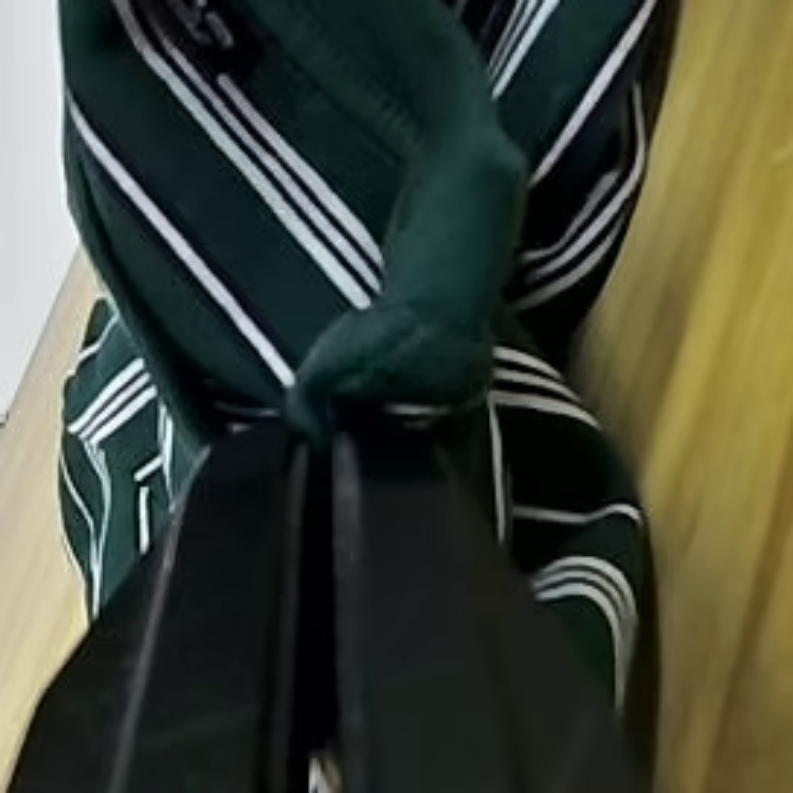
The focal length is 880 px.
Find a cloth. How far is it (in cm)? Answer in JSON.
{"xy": [368, 51], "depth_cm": 11.1}
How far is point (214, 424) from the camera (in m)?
0.12
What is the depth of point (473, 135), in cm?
10.7
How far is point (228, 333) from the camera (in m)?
0.11
